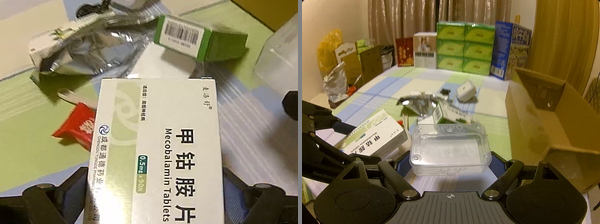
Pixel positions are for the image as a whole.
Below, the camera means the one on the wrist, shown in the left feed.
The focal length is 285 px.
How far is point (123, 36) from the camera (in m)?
0.316
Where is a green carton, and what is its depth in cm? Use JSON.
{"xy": [198, 40], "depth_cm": 23.7}
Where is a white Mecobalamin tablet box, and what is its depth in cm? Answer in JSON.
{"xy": [160, 151], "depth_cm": 14.3}
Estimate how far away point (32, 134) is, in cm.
27.9
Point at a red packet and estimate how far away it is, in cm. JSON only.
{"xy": [78, 126], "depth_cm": 25.3}
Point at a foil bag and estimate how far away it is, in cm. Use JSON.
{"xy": [92, 48], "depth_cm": 31.5}
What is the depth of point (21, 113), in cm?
30.1
